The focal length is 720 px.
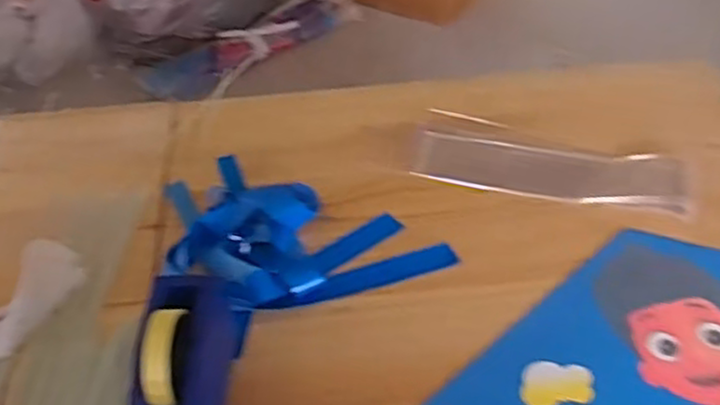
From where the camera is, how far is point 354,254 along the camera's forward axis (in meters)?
0.811

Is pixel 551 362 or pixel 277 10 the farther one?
pixel 277 10

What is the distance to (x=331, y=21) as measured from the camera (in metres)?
2.097

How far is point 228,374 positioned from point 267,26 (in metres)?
1.484

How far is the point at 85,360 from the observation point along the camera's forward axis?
71.1 centimetres

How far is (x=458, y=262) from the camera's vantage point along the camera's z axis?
803 millimetres

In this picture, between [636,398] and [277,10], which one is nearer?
[636,398]

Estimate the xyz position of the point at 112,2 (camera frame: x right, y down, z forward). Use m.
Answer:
(-0.617, -0.498, 1.805)

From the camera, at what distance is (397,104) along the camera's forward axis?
3.263 ft

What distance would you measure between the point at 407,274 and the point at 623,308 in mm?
230

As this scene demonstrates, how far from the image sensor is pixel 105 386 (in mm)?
696

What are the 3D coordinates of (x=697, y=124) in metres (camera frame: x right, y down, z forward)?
(0.429, -0.099, 0.922)

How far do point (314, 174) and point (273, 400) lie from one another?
1.049 ft

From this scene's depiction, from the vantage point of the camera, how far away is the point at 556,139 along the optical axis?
0.969 meters

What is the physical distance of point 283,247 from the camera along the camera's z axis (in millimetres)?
818

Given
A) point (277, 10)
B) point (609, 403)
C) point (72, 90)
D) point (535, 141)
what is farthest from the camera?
point (277, 10)

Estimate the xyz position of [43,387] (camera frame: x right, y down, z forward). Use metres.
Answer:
(-0.301, 0.176, 0.690)

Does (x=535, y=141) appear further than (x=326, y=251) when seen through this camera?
Yes

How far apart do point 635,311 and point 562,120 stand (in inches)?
12.02

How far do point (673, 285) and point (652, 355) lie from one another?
10.2 cm

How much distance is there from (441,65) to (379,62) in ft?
0.605

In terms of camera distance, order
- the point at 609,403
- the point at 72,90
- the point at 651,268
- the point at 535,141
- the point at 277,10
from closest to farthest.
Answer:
the point at 609,403 → the point at 651,268 → the point at 535,141 → the point at 72,90 → the point at 277,10

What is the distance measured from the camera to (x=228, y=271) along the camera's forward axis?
0.788 m
